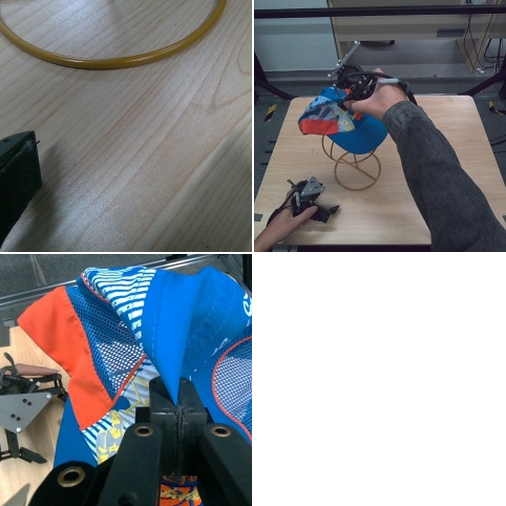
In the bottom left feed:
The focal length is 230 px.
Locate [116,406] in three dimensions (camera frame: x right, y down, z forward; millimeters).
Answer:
(-5, 16, 135)

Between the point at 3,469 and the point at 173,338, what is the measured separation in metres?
0.388

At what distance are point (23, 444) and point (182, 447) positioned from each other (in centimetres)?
37.1

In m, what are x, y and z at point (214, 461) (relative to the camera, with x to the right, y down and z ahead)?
(0.024, 0.022, 0.059)

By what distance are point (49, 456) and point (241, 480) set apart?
0.376m

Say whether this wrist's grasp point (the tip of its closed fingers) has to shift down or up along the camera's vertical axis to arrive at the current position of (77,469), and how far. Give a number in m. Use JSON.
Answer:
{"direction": "down", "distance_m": 0.017}

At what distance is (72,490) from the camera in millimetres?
53

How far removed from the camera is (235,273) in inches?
51.82

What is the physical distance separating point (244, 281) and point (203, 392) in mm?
1378

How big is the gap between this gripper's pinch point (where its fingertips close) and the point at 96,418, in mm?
50

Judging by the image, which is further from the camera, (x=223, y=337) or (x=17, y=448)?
(x=17, y=448)

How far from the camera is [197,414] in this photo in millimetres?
76

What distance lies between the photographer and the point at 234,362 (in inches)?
5.23

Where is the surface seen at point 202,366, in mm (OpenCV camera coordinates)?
(46, -8, 132)

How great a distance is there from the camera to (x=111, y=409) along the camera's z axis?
0.446ft

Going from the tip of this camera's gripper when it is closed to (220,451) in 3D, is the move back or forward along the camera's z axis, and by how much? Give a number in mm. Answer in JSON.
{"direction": "back", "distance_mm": 52}

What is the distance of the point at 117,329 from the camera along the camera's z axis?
13.6cm

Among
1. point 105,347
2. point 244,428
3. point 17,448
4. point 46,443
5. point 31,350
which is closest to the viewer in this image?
point 244,428

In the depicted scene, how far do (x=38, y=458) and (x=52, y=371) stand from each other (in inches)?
5.27

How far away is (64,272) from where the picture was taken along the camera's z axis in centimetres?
135.3

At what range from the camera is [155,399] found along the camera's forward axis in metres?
0.090

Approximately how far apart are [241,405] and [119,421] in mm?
72

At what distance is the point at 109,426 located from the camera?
133 millimetres

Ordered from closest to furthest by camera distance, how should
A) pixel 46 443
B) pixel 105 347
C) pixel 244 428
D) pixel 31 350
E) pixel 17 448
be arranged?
pixel 244 428 < pixel 105 347 < pixel 17 448 < pixel 46 443 < pixel 31 350

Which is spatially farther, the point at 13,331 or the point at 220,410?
the point at 13,331

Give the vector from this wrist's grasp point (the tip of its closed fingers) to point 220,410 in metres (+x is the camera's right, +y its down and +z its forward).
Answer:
(0.034, 0.011, 0.014)
